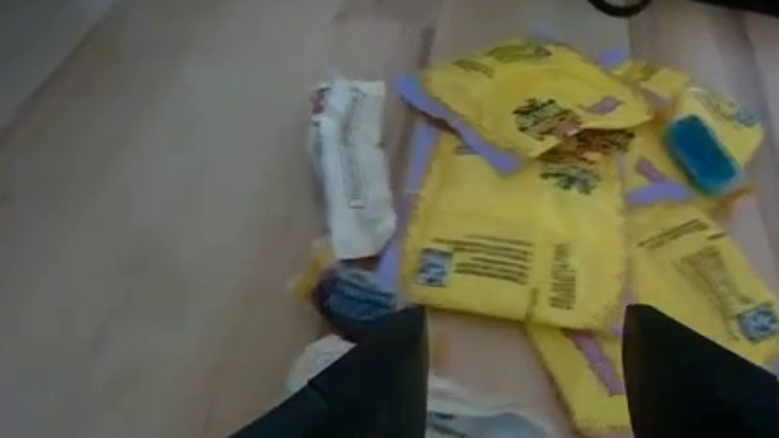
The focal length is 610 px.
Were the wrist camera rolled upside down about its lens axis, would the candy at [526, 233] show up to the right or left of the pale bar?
left
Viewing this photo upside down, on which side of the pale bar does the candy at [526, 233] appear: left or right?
left
